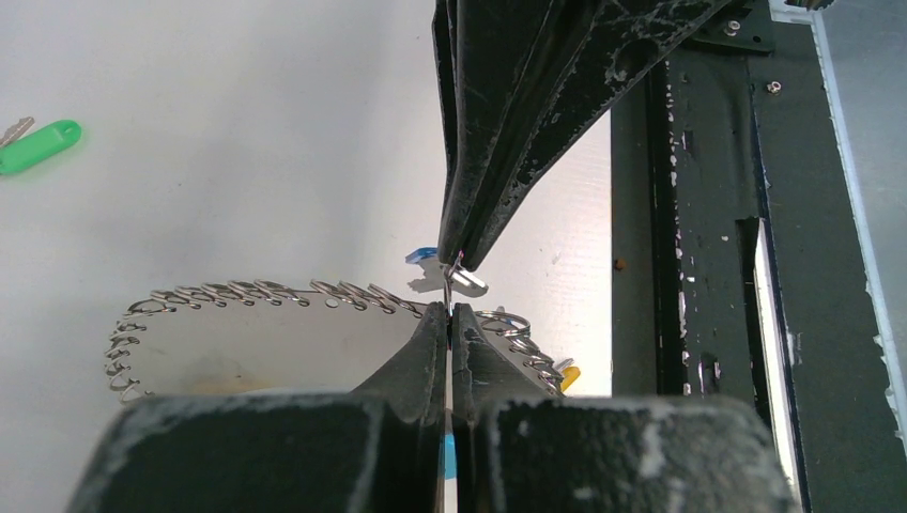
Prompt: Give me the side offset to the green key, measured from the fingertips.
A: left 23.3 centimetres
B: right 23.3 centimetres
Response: A

